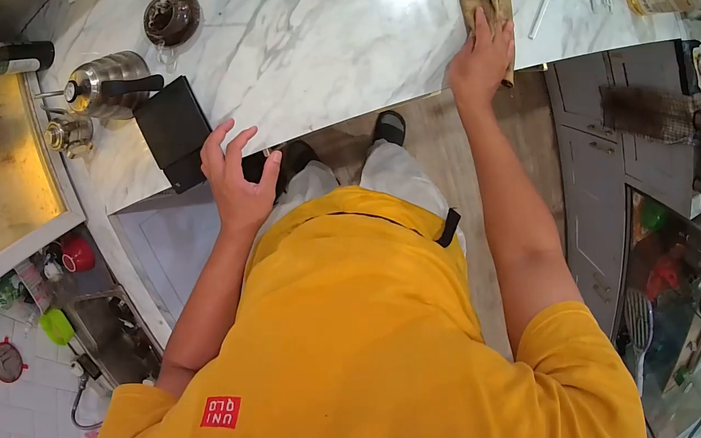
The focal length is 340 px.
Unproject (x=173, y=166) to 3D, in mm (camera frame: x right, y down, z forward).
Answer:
(-321, -93, 552)

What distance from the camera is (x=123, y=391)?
0.26 m

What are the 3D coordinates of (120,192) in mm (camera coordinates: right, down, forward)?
(-485, -52, 596)

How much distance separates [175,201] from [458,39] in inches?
32.44

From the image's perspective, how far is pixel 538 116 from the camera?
4.184 feet

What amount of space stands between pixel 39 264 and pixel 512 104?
1.81 meters

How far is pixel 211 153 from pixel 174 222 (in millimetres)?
568

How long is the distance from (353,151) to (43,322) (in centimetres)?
140.0

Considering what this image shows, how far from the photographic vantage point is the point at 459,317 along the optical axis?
32.7 centimetres

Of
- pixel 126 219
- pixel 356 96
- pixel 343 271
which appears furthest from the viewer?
pixel 126 219

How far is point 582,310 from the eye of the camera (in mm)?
259

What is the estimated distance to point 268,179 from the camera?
435mm

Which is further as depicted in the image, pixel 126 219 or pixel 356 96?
pixel 126 219

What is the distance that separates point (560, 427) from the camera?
0.502ft

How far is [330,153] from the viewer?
1.43 metres

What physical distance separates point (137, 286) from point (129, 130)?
380 mm

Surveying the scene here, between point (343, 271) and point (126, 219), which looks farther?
point (126, 219)

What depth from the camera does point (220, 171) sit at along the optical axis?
41.5 centimetres

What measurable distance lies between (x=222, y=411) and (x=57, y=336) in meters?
1.07

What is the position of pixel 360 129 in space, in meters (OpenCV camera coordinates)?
(0.045, -0.364, 1.348)

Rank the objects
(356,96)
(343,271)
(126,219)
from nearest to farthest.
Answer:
(343,271), (356,96), (126,219)

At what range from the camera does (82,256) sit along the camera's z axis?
632 mm
